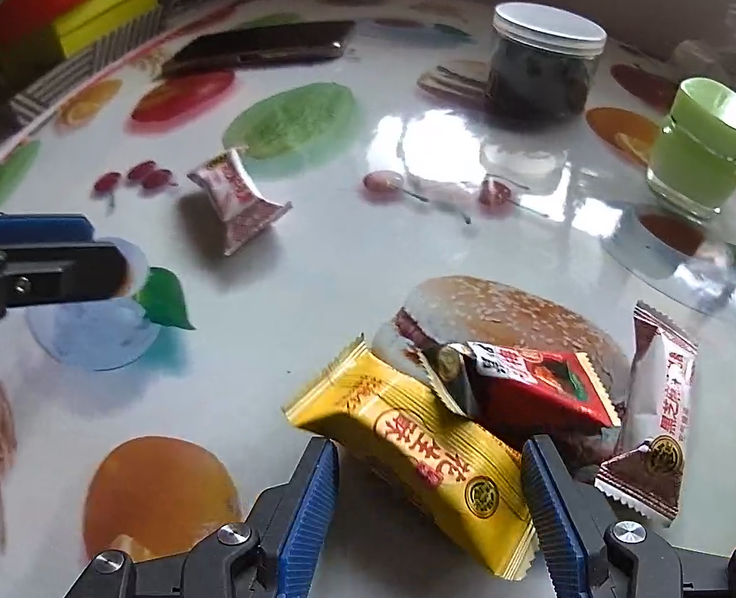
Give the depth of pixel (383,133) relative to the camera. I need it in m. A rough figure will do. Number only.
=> 0.24
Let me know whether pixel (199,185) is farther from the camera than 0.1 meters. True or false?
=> True.
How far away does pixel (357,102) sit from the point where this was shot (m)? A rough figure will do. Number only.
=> 0.26
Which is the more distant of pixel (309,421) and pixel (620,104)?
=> pixel (620,104)
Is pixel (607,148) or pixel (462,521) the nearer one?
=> pixel (462,521)
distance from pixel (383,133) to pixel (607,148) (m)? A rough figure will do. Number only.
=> 0.13
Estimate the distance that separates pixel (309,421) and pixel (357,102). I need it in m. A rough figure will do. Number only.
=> 0.21
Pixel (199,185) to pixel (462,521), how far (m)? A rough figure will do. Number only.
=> 0.19
